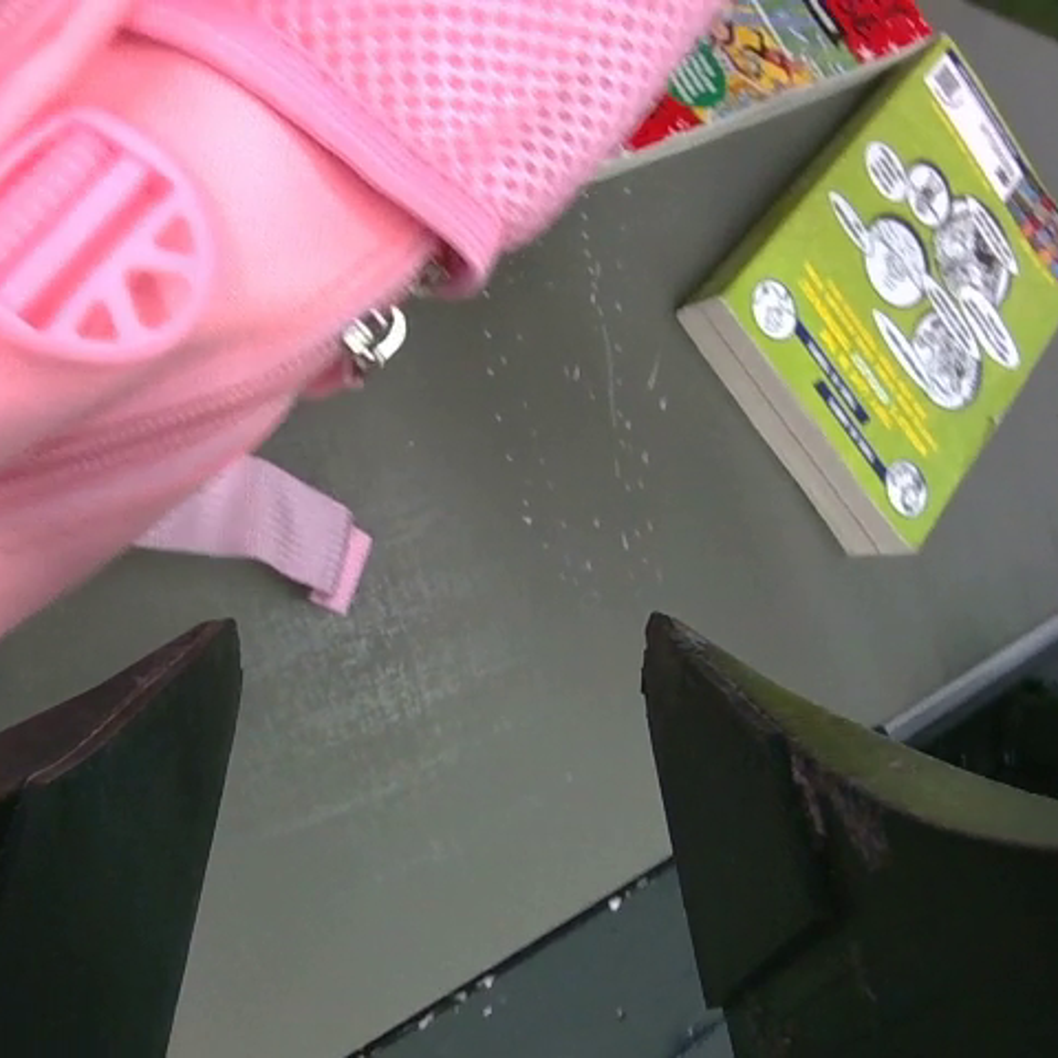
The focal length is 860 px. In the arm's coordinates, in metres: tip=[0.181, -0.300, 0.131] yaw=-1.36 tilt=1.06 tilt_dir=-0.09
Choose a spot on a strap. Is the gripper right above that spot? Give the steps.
Strap: at (252, 512)
Spot straight below the gripper: (259, 637)
Offset right in the picture ≈ -0.005 m
Offset up in the picture ≈ 0.036 m
Picture right, in the arm's axes = (cos(yaw), sin(yaw)) = (cos(-1.36), sin(-1.36)) = (0.209, -0.978)
Picture up, in the arm's axes = (-sin(yaw), cos(yaw)) = (0.978, 0.209)
Move = offset right × picture right + offset up × picture up = -0.005 × (0.209, -0.978) + 0.036 × (0.978, 0.209) = (0.034, 0.012) m
New position = tip + move = (0.181, -0.300) + (0.034, 0.012) = (0.215, -0.288) m
Length of the move = √(0.034² + 0.012²) = 0.036 m
Lined up (within 0.02 m)? 0.036 ≥ 0.02, so no
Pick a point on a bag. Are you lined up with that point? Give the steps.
Bag: at (47, 247)
Spot straight below the gripper: (259, 637)
Offset right in the picture ≈ -0.066 m
Offset up in the picture ≈ 0.047 m
Picture right, in the arm's axes = (cos(yaw), sin(yaw)) = (cos(-1.36), sin(-1.36)) = (0.209, -0.978)
Picture up, in the arm's axes = (-sin(yaw), cos(yaw)) = (0.978, 0.209)
Move = offset right × picture right + offset up × picture up = -0.066 × (0.209, -0.978) + 0.047 × (0.978, 0.209) = (0.032, 0.074) m
New position = tip + move = (0.181, -0.300) + (0.032, 0.074) = (0.213, -0.226) m
Length of the move = √(0.032² + 0.074²) = 0.081 m
Lined up (within 0.02 m)? 0.081 ≥ 0.02, so no
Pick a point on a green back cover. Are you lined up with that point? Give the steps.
Green back cover: at (913, 276)
Spot straight below the gripper: (259, 637)
Offset right in the picture ≈ 0.261 m
Offset up in the picture ≈ 0.146 m
Picture right, in the arm's axes = (cos(yaw), sin(yaw)) = (cos(-1.36), sin(-1.36)) = (0.209, -0.978)
Picture up, in the arm's axes = (-sin(yaw), cos(yaw)) = (0.978, 0.209)
Move = offset right × picture right + offset up × picture up = 0.261 × (0.209, -0.978) + 0.146 × (0.978, 0.209) = (0.197, -0.225) m
New position = tip + move = (0.181, -0.300) + (0.197, -0.225) = (0.378, -0.525) m
Length of the move = √(0.197² + (-0.225)²) = 0.299 m
Lined up (within 0.02 m)? 0.299 ≥ 0.02, so no
